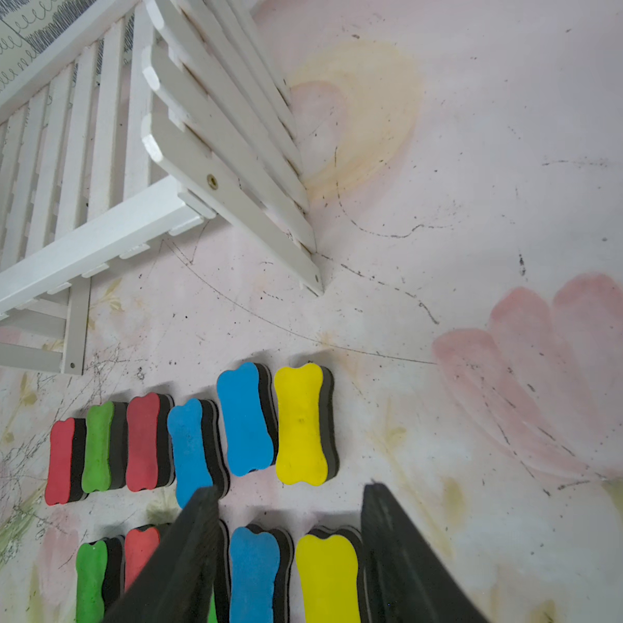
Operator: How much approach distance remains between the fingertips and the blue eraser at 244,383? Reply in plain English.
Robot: Roughly 0.146m ahead of the tips.
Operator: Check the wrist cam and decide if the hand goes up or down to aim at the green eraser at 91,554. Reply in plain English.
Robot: Down in the wrist-cam view.
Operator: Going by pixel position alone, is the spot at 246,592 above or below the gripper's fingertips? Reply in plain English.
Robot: In the image, the spot at 246,592 is below the gripper's fingertips.
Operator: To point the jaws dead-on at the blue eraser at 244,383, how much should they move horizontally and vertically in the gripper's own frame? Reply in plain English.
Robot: It's 0.033m left and 0.078m down.
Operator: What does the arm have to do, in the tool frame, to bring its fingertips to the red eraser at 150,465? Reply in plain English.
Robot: Go 0.111m left, 0.148m down and 0.136m forward.
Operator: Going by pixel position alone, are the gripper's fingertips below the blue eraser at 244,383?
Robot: Yes.
